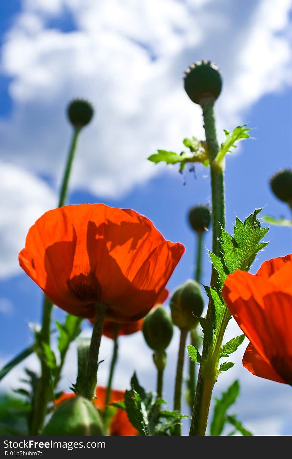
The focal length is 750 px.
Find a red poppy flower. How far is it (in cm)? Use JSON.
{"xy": [99, 260], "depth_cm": 51.4}
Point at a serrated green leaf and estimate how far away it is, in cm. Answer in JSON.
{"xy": [243, 243], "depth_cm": 46.0}
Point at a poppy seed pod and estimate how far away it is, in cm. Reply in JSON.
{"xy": [75, 419], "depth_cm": 36.8}
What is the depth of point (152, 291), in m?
0.52
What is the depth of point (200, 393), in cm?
44.2
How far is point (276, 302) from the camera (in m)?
0.42
